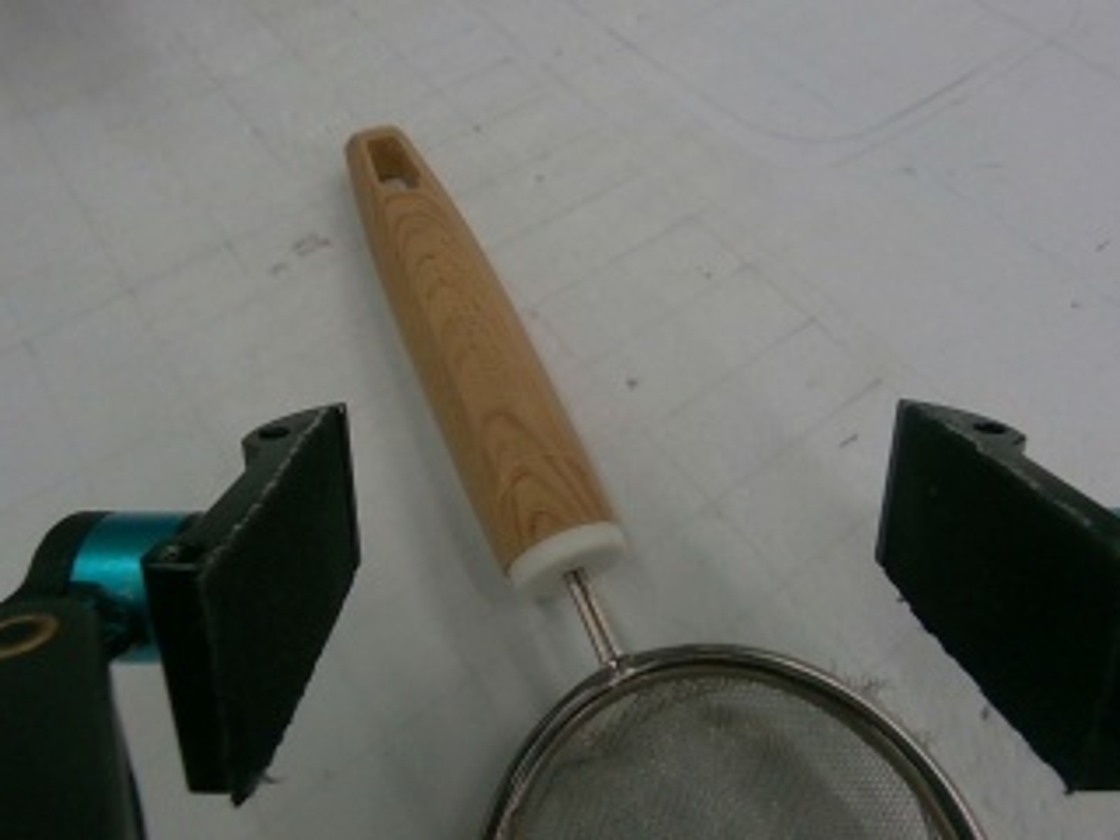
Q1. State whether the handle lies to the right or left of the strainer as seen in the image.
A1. left

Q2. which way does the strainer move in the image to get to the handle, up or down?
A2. up

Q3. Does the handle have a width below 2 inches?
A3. yep

